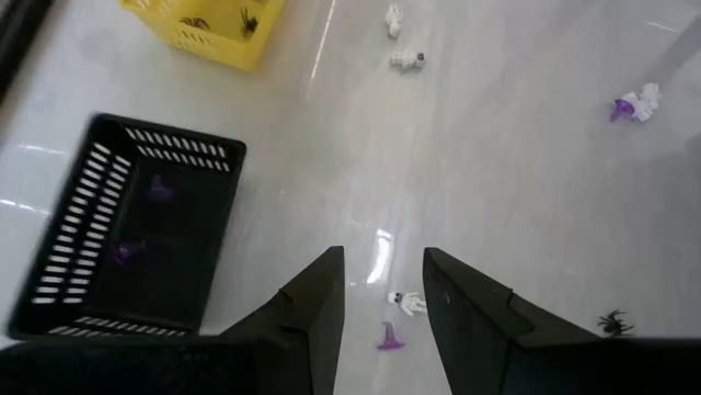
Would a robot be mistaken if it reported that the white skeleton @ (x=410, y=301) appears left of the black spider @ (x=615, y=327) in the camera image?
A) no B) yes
A) no

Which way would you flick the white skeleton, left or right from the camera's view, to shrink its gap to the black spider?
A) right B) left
A) right

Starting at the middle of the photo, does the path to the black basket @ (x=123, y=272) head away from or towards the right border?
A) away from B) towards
A) away from

